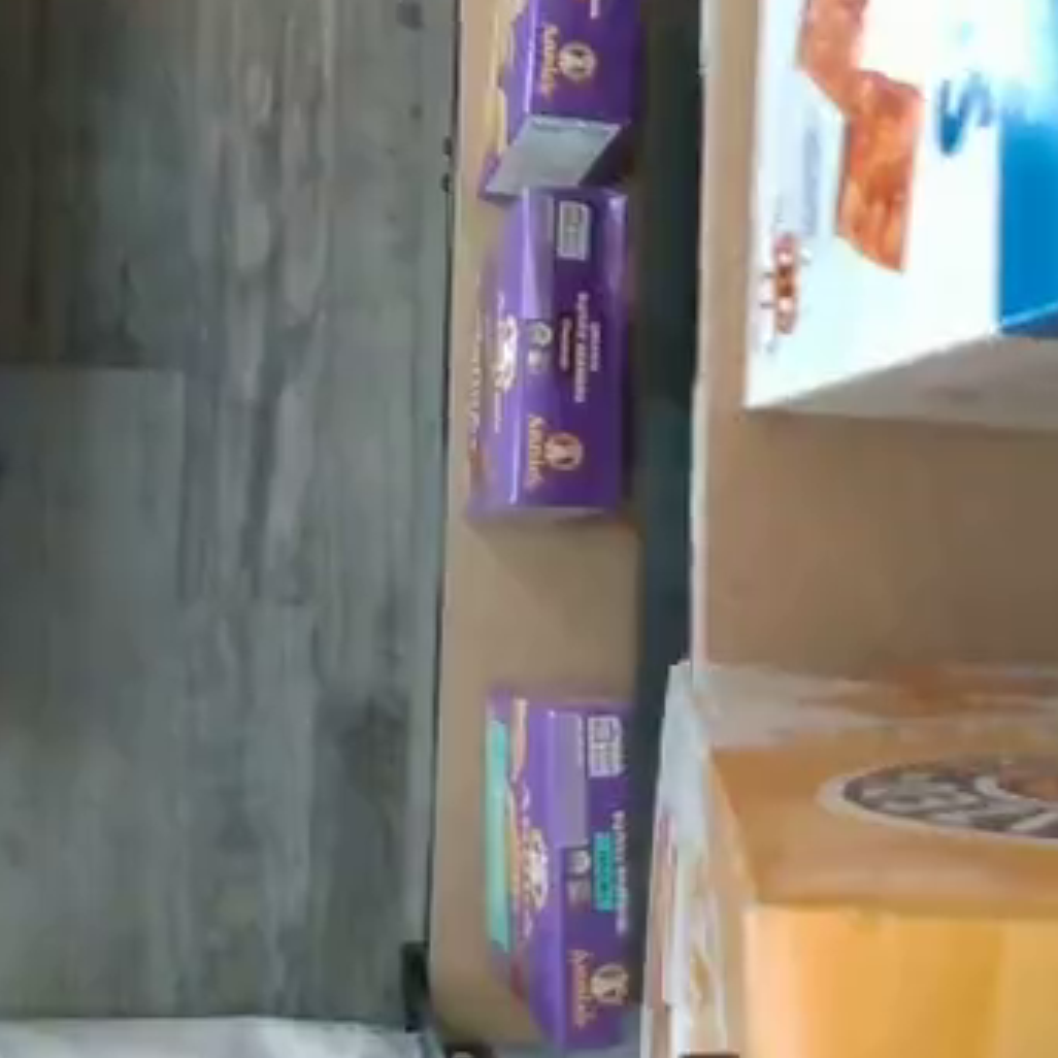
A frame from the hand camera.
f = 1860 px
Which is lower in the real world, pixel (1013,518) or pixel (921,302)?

pixel (1013,518)

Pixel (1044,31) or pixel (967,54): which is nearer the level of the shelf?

pixel (967,54)

